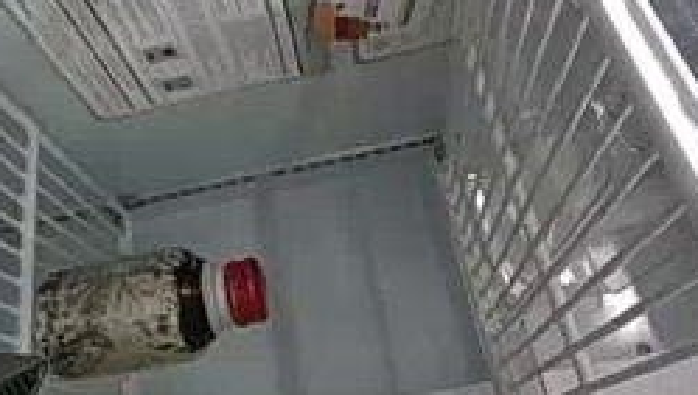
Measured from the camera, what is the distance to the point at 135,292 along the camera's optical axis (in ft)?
1.072

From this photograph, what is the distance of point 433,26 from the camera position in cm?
37.7

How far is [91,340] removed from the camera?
1.063 ft

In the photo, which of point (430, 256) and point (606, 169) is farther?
point (430, 256)

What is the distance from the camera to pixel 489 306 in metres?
0.463

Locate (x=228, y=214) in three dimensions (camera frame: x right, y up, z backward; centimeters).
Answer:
(-10.7, -1.5, -53.0)

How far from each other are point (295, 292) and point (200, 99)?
0.617 feet

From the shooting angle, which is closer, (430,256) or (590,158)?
(590,158)

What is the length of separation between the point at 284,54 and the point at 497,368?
26.6 cm

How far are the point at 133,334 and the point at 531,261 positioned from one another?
214mm

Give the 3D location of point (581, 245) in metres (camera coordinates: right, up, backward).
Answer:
(0.092, -0.019, -0.263)

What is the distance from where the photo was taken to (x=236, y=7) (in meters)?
0.327

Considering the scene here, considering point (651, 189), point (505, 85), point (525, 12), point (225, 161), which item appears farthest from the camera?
point (225, 161)

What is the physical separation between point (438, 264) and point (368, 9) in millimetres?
238

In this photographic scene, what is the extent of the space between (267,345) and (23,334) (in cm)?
21.2

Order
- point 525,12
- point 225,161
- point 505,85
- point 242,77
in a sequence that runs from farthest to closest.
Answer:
1. point 225,161
2. point 242,77
3. point 505,85
4. point 525,12

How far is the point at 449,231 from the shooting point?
0.517 m

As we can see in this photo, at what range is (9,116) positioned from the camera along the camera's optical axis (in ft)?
1.145

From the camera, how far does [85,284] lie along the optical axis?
1.088 ft

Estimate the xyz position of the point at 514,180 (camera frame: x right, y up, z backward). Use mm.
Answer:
(84, 9, -330)

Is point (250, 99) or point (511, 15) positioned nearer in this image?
point (511, 15)

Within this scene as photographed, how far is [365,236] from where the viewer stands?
52.1 centimetres

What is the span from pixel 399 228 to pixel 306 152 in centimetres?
10.1
